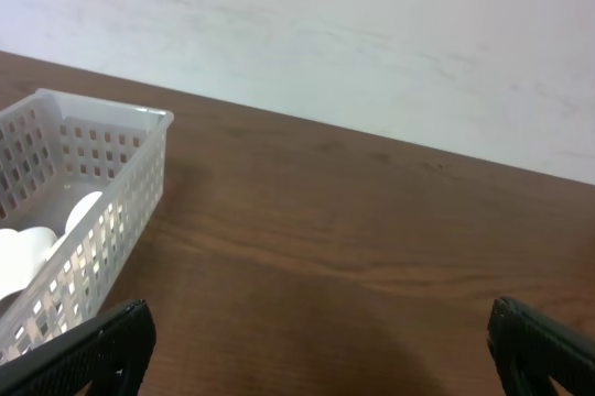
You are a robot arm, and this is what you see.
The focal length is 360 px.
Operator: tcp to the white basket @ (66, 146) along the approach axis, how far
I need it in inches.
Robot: 10.1
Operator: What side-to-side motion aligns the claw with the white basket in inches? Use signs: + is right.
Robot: -9.4
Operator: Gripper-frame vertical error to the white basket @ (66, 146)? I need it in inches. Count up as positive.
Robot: -1.1
